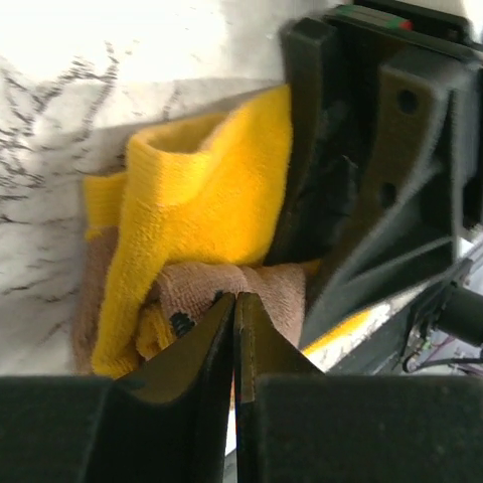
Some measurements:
**How far apart are the jaw tips and the yellow cloth at (192, 201)?**
4 centimetres

